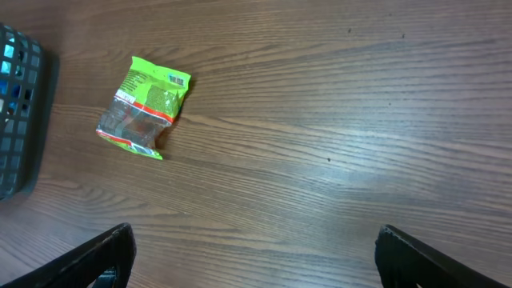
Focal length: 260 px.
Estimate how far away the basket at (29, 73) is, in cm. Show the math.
True size ≈ 33.9 cm
Edges: (29, 37), (29, 191)
Size in the image = 191 − 37 = 154 px
Depth = focal length × true size ÷ size in the image = 260 × 33.9 ÷ 154 = 57.2 cm
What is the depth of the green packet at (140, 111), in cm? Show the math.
True size ≈ 15.6 cm
Edges: (126, 150), (158, 66)
Size in the image = √((158 − 126)² + (150 − 66)²) = 90 px
Depth = focal length × true size ÷ size in the image = 260 × 15.6 ÷ 90 = 45.1 cm
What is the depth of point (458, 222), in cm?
29.0
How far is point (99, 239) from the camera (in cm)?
7.8
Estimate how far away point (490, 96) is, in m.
0.29
